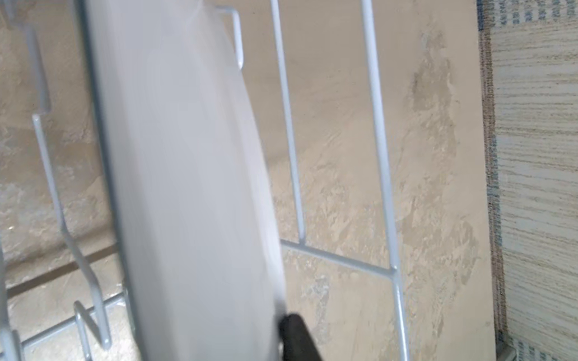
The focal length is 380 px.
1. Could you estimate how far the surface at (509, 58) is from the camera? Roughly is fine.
Around 50 cm
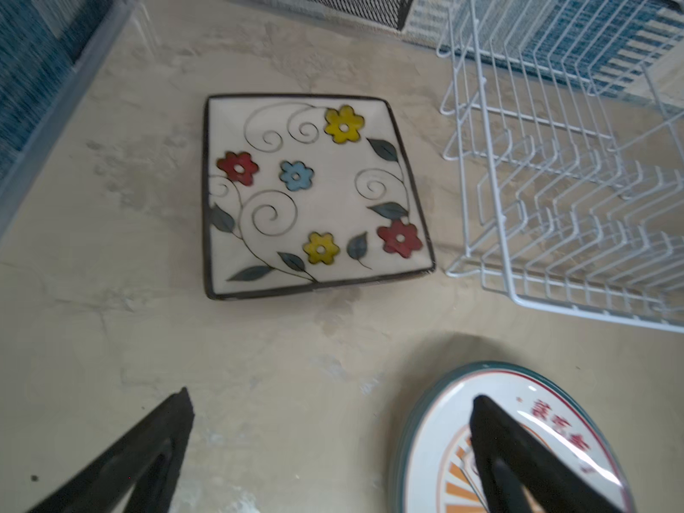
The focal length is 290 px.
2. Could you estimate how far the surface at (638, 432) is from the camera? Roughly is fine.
Around 32 cm
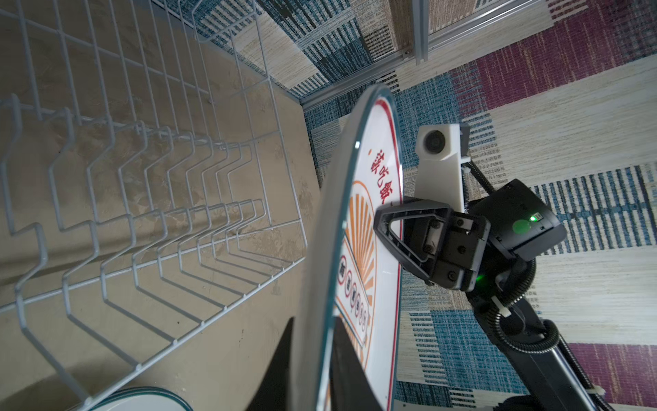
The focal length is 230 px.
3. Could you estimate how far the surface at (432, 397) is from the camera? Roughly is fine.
Around 70 cm
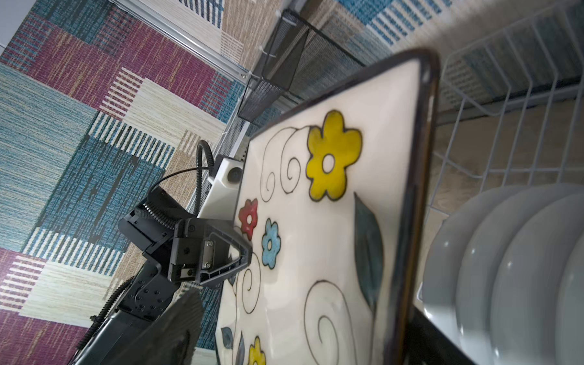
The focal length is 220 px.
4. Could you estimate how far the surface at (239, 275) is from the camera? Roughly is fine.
Around 23 cm
